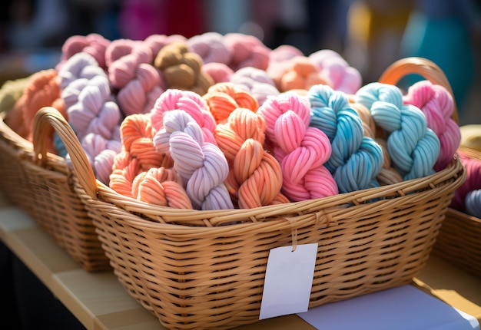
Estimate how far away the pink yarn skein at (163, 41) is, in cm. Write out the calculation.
Edge pixels: (152, 57), (186, 38)
Actual size ~ 7.8 cm
Size in the image = sqrt((186 - 152)**2 + (57 - 38)**2) = 39 px
Focal length ~ 540 px
Depth = focal length * actual size / size in the image = 540 * 7.8 / 39 = 108.0 cm
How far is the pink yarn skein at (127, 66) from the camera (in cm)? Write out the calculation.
Edge pixels: (121, 39), (121, 88)
Actual size ~ 9.1 cm
Size in the image = 88 - 39 = 49 px
Depth = focal length * actual size / size in the image = 540 * 9.1 / 49 = 100.3 cm
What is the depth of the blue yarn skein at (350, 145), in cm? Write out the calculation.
Edge pixels: (326, 85), (363, 189)
Actual size ~ 15.8 cm
Size in the image = sqrt((363 - 326)**2 + (189 - 85)**2) = 110 px
Depth = focal length * actual size / size in the image = 540 * 15.8 / 110 = 77.6 cm
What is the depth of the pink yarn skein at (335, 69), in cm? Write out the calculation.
Edge pixels: (313, 53), (357, 90)
Actual size ~ 12.0 cm
Size in the image = sqrt((357 - 313)**2 + (90 - 53)**2) = 57 px
Depth = focal length * actual size / size in the image = 540 * 12.0 / 57 = 113.7 cm
